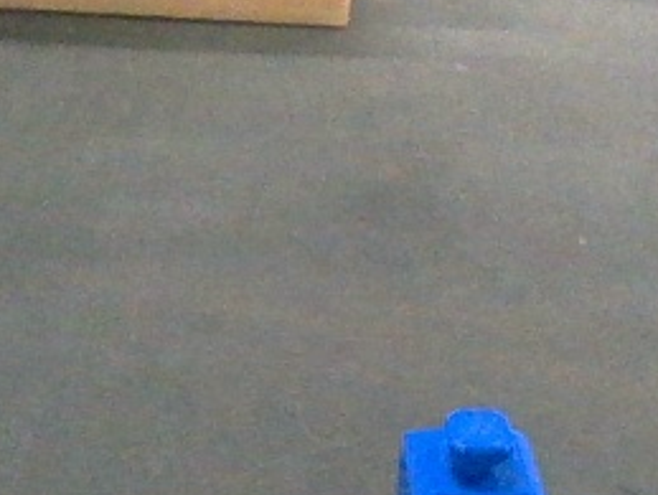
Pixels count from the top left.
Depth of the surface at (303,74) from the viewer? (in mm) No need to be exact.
997 millimeters.

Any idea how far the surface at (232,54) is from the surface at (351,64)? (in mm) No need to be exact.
121 millimeters.

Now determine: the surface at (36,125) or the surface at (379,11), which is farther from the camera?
The surface at (379,11).

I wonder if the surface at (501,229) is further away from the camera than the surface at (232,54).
No.

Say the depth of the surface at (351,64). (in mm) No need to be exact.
1030 millimeters.

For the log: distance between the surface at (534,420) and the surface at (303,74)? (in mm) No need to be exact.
576 millimeters.

